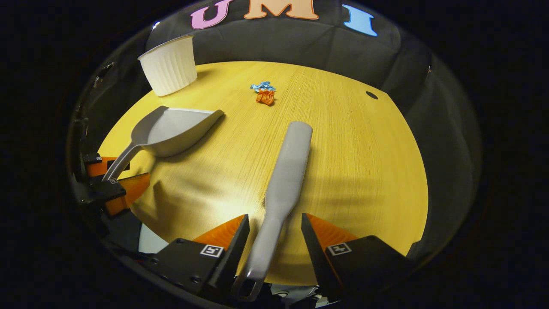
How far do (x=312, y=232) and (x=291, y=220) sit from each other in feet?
0.228

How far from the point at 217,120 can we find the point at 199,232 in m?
0.242

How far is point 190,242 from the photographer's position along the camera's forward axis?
0.068 m

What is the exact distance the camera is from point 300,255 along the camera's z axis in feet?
0.460

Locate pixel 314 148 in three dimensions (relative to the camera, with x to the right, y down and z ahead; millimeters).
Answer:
(70, -20, 240)

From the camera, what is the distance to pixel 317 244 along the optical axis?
0.080 m

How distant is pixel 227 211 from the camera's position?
0.560ft

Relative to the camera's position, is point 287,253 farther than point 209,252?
Yes

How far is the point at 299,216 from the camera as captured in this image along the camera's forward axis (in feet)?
0.566

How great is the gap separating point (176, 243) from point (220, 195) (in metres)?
0.123

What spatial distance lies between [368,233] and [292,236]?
13.3 cm

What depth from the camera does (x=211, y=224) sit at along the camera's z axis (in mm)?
157

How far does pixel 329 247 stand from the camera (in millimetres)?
68

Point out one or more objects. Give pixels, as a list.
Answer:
- grey small broom (285, 180)
- counter (351, 150)

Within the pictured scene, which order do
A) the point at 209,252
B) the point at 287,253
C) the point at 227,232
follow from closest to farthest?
1. the point at 209,252
2. the point at 227,232
3. the point at 287,253

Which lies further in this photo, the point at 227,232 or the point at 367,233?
the point at 367,233

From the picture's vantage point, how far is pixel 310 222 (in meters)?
0.118

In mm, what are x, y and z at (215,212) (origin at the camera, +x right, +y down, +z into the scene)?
(-85, 88, 168)
